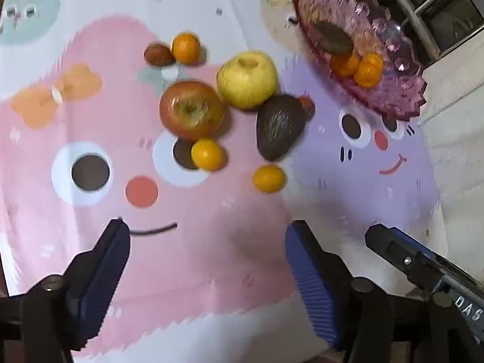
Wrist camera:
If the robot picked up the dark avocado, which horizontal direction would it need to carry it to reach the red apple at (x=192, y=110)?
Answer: Left
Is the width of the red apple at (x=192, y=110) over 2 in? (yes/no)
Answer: Yes
